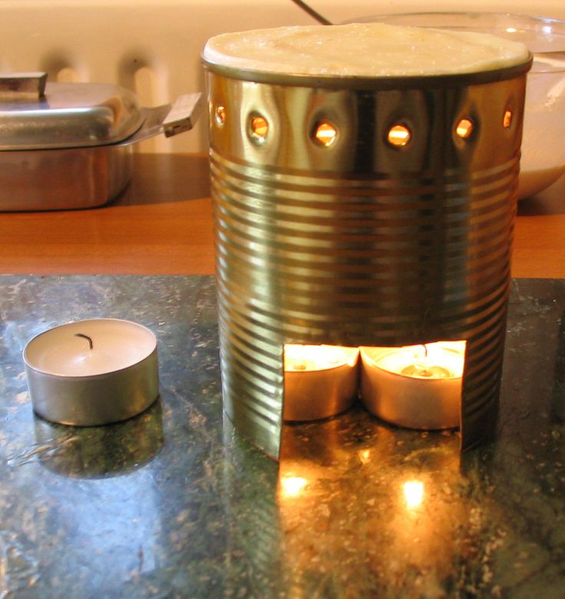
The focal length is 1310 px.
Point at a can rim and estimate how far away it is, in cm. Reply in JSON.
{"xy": [368, 80], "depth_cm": 32.4}
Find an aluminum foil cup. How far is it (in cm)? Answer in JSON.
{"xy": [92, 371], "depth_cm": 40.1}
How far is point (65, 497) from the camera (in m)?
0.367
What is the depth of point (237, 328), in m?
0.378
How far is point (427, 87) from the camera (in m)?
0.326
